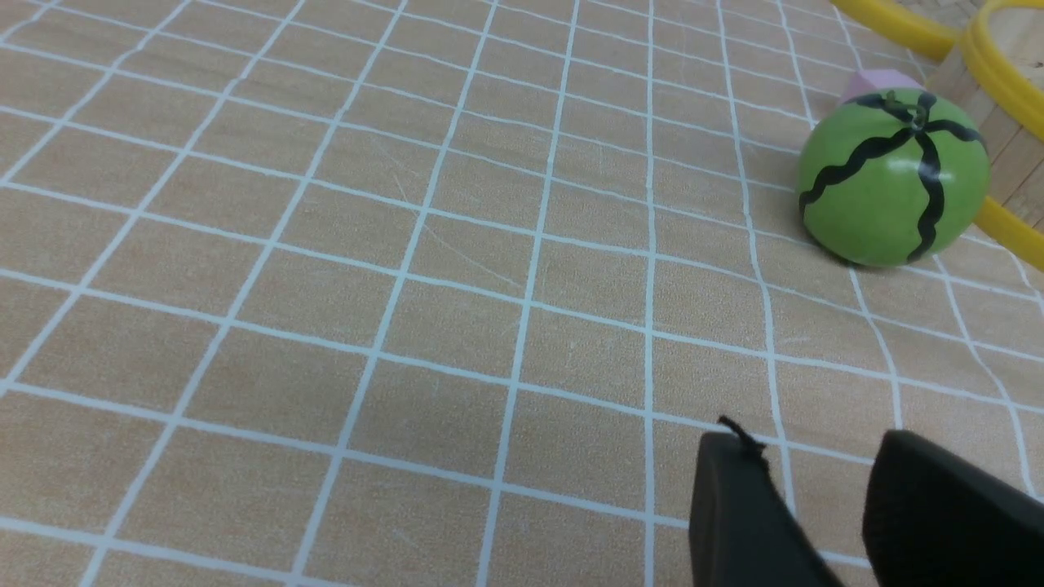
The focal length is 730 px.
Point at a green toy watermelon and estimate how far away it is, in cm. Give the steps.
Position in the image: (893, 176)
Edge pixels: (868, 94), (916, 259)
Apparent size = √((916 − 868)² + (259 − 94)²) = 172 px
Actual size ≈ 7.1 cm
Depth = focal length × actual size / apparent size = 730 × 7.1 / 172 = 30.1 cm
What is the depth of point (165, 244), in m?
0.25
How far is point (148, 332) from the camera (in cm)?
23.0
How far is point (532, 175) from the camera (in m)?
0.33
